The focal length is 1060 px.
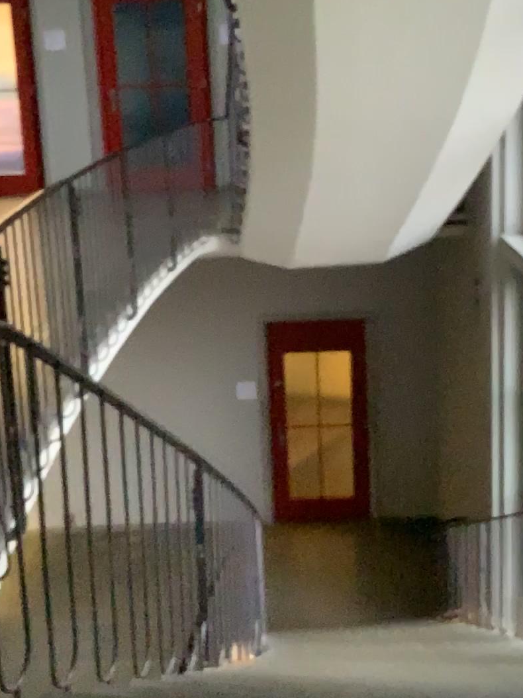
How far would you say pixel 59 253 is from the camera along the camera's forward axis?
183 inches

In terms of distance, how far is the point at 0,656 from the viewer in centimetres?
267

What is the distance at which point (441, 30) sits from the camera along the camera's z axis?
475 cm

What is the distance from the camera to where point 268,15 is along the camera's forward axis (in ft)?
15.1

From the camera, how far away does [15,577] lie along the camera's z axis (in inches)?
107

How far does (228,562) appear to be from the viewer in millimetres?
4689

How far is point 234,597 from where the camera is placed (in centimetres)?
471
